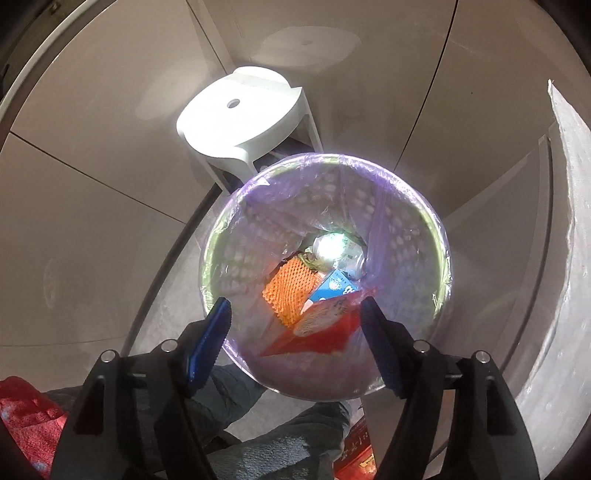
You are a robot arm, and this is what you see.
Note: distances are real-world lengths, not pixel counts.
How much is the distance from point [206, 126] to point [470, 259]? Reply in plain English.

Just about 54.2 cm.

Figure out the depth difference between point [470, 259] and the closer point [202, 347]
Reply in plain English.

Point [470, 259] is 13.3 cm farther back.

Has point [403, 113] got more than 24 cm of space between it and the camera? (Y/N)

Y

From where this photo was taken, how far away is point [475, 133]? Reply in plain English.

That's 27.2 cm.

